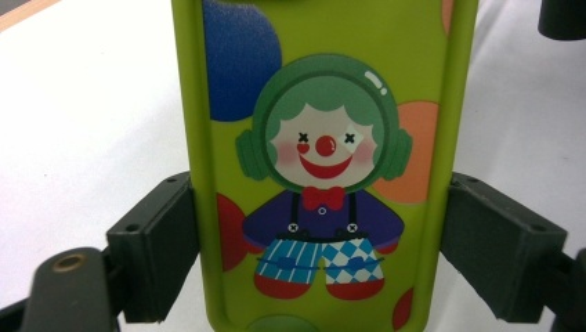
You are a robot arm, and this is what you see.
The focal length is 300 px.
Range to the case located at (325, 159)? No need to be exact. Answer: 3 in
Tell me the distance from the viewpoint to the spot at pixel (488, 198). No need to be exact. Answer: 3 in
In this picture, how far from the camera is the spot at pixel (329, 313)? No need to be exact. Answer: 3 in
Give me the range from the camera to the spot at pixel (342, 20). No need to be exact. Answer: 3 in
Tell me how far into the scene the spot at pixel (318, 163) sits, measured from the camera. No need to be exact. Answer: 3 in
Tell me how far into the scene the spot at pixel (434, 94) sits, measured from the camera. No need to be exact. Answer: 3 in
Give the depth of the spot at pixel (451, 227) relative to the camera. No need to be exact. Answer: 3 in
